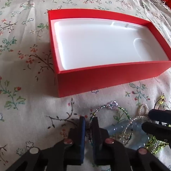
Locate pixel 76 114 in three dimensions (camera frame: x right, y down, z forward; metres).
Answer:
(-0.010, 0.033, 0.118)

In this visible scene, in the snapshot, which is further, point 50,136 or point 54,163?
point 50,136

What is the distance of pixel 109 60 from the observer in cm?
11.4

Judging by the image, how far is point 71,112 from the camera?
0.117 metres

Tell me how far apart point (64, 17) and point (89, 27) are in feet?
0.116

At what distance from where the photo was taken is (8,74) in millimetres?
116

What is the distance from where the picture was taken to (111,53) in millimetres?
120

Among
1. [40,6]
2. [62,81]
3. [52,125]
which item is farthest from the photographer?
[40,6]

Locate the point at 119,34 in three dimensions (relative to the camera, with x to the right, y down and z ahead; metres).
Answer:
(0.048, -0.073, 0.138)

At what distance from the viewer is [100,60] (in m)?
0.111

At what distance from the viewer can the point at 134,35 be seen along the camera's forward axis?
150 mm

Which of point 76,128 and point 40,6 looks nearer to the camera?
point 76,128

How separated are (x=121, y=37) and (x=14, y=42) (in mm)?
161

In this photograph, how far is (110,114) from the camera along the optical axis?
0.414ft

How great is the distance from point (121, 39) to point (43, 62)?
4.30 inches

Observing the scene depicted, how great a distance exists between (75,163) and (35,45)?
15.4cm

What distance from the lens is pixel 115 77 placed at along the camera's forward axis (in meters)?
0.113
